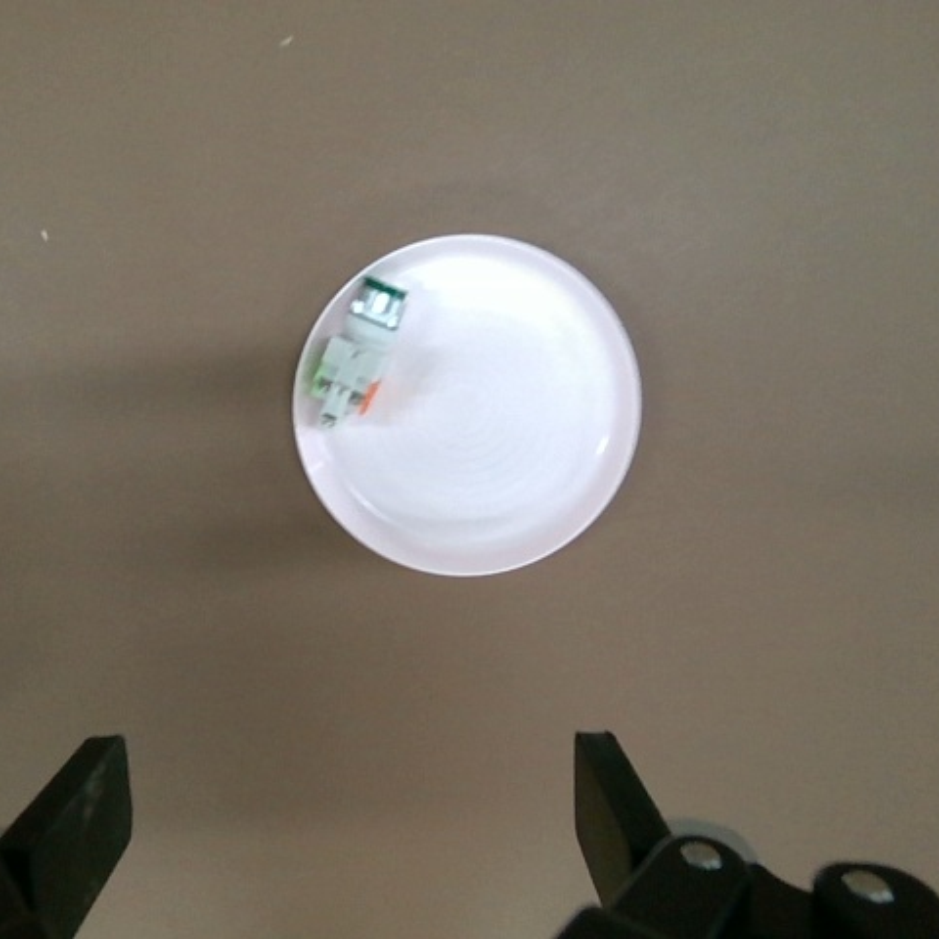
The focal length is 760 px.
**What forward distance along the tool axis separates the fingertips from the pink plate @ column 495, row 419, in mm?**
~267 mm.

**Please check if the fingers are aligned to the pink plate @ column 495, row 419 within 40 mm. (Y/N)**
N.

